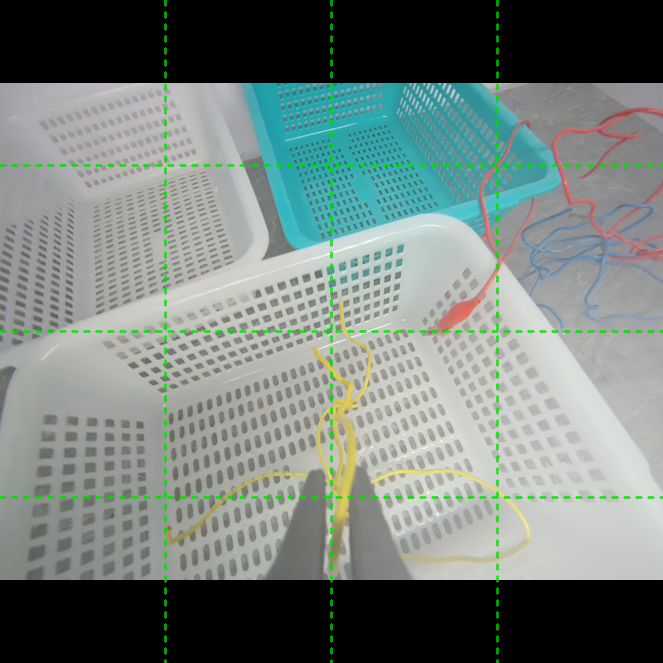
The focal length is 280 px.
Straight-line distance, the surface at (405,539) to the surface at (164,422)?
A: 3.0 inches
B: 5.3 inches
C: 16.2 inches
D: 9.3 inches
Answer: D
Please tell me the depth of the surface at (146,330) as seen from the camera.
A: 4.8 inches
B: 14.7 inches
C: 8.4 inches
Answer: C
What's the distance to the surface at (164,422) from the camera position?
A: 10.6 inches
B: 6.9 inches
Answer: A
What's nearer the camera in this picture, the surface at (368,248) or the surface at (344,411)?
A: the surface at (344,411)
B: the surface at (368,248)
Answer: B
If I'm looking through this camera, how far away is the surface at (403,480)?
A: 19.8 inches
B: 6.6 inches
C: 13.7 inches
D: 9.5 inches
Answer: D
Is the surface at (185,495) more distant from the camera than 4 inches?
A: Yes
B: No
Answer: A
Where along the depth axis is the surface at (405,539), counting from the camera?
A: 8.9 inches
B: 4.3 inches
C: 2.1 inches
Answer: A
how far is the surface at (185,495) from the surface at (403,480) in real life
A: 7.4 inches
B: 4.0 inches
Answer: A
